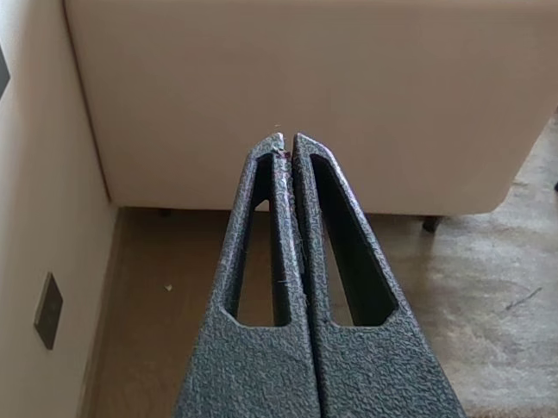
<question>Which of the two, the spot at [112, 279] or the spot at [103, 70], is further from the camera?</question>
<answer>spot at [112, 279]</answer>
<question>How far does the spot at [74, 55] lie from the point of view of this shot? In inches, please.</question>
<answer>34.6</answer>
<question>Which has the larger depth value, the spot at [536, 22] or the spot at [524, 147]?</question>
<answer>spot at [524, 147]</answer>
